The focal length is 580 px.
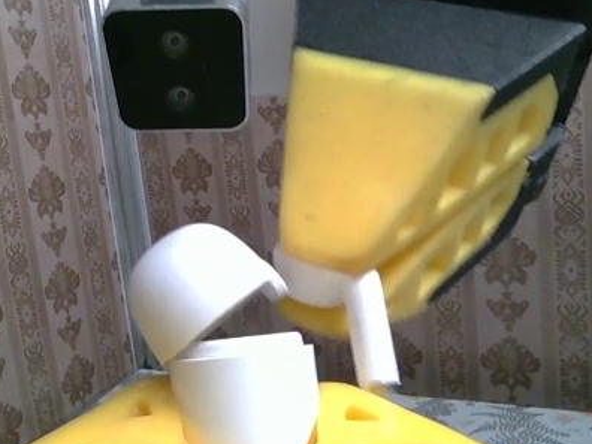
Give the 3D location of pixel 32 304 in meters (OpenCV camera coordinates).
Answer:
(-0.344, 0.108, 0.734)

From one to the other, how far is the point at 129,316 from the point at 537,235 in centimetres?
60.7

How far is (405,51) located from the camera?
0.105 m

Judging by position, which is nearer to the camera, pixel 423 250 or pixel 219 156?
pixel 423 250

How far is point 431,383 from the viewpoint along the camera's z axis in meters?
0.799

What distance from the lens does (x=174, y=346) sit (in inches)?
3.10

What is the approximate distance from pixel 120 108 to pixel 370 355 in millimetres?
120

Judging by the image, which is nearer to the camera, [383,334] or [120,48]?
[383,334]

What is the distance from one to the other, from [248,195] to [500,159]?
2.395 ft

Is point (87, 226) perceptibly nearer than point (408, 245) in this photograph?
No

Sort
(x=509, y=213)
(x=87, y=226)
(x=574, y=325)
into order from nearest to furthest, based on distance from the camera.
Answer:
(x=509, y=213) < (x=574, y=325) < (x=87, y=226)

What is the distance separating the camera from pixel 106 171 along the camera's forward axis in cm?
87.6

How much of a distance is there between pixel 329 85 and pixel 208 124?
0.286ft

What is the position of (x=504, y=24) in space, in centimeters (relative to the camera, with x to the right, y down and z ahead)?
(3.9, -3.8, 11.3)

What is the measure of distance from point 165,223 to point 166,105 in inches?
29.20

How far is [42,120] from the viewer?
75.4cm

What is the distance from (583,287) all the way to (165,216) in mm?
574

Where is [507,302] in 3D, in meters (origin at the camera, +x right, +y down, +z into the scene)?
(0.257, 0.098, 0.742)

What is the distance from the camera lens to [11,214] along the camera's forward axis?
704 millimetres

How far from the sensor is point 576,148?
681mm

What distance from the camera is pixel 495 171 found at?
0.380 feet

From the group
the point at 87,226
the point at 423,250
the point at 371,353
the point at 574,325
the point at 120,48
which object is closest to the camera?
the point at 371,353

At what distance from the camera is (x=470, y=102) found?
94 mm
